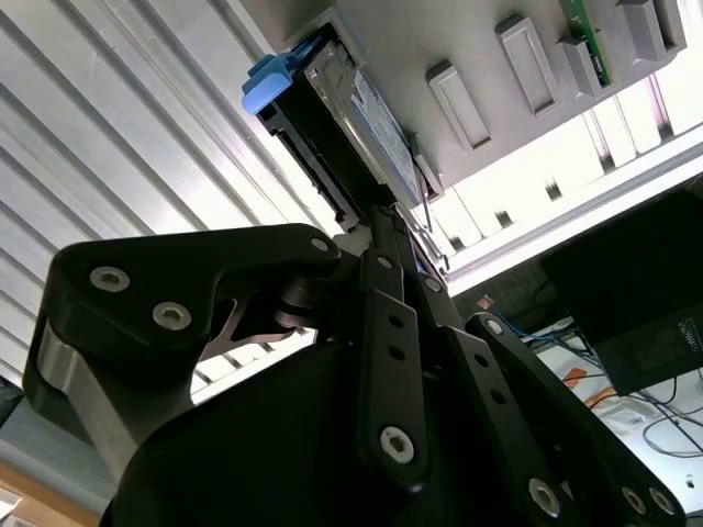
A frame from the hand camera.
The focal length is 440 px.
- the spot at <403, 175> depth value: 18.6 cm
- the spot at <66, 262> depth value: 7.3 cm
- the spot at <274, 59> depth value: 13.5 cm
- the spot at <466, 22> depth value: 25.4 cm
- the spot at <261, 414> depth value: 6.8 cm
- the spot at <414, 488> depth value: 6.0 cm
